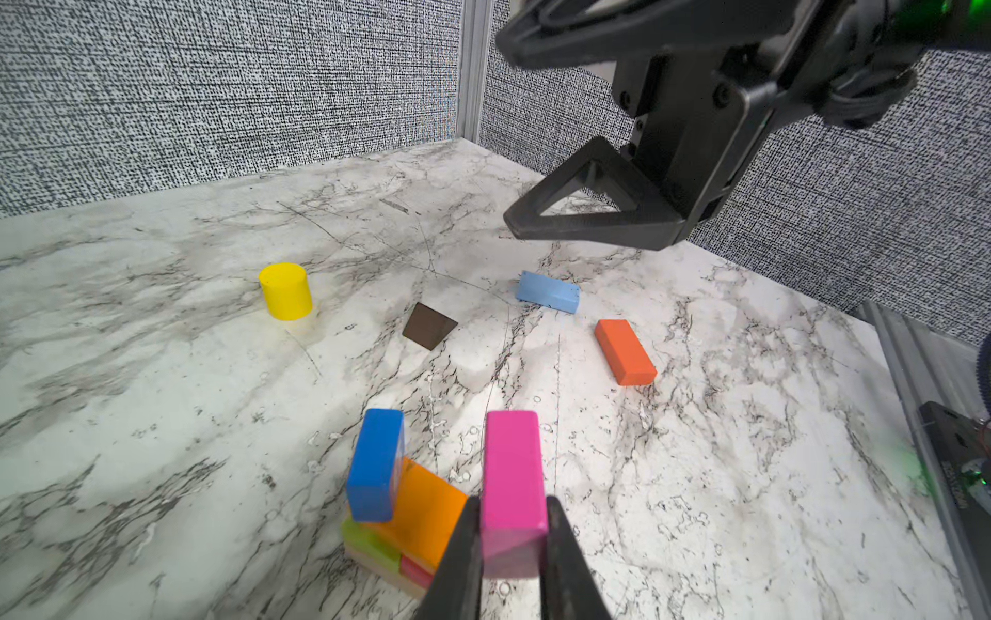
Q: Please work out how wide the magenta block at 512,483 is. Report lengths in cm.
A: roughly 1.5 cm
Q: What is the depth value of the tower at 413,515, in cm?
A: roughly 14.4 cm
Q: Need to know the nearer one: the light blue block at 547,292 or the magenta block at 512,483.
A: the magenta block
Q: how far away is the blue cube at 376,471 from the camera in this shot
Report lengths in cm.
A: roughly 12.5 cm
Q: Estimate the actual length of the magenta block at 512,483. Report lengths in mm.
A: roughly 37 mm
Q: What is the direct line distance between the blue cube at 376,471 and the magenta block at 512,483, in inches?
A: roughly 2.6 in
